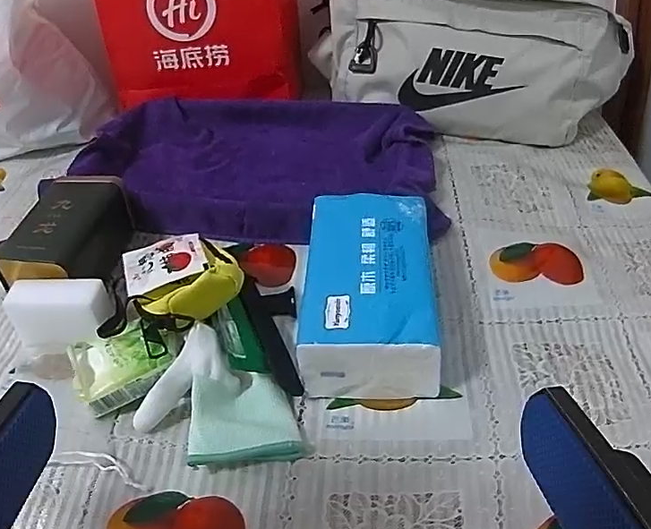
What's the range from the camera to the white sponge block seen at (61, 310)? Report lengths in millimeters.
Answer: Estimated at 369mm.
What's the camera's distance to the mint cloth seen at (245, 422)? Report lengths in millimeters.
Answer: I'd estimate 327mm.
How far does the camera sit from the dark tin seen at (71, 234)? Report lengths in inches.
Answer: 16.1in, roughly.
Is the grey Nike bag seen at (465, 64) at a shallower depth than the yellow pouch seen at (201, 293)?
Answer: No
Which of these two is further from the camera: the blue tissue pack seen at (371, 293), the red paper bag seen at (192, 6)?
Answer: The red paper bag is deeper.
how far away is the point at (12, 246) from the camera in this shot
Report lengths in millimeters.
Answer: Close to 400mm.
